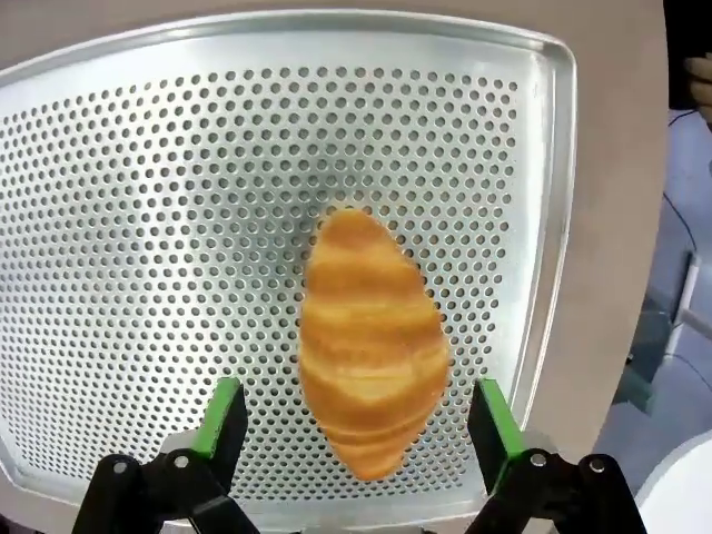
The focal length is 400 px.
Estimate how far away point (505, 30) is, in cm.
14.8
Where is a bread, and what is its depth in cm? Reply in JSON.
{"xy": [372, 337], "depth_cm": 15.5}
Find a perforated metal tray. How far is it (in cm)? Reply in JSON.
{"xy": [134, 223], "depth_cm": 17.4}
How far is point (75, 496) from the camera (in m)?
0.23
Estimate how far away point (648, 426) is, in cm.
148.3
